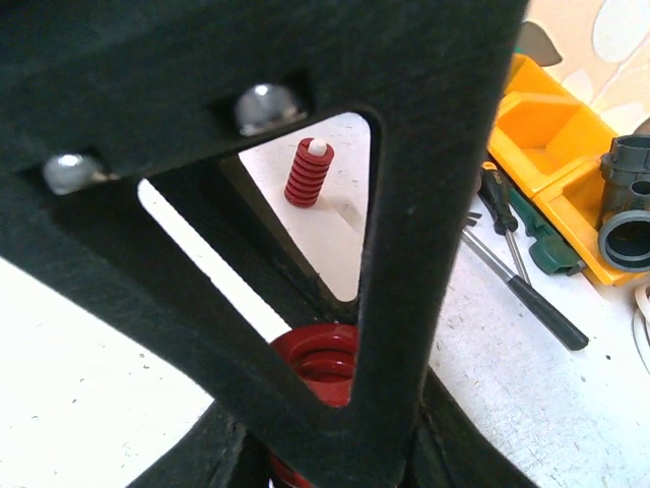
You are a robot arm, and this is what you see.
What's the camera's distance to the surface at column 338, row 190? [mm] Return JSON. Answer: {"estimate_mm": 384}
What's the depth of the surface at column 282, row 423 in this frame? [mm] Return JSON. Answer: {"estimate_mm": 63}
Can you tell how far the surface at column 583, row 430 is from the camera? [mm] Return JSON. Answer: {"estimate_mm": 301}
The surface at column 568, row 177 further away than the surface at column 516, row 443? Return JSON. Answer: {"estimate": true}
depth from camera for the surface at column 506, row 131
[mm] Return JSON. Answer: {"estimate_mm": 506}
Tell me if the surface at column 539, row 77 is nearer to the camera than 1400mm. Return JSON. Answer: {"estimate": true}
